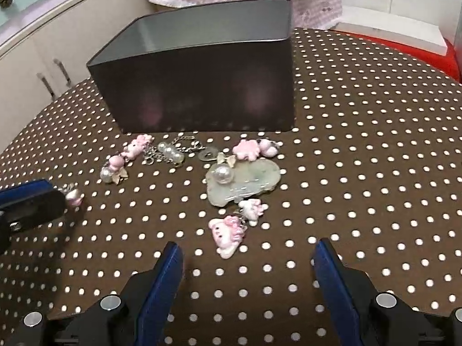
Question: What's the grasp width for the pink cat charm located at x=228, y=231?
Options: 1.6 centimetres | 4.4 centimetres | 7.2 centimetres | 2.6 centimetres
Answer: 1.6 centimetres

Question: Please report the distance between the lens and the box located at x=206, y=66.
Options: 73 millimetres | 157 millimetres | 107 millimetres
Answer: 157 millimetres

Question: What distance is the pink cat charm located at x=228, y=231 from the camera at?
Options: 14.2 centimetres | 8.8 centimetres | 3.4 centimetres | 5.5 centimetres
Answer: 14.2 centimetres

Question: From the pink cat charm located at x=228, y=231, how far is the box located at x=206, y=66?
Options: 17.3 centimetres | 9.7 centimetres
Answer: 9.7 centimetres

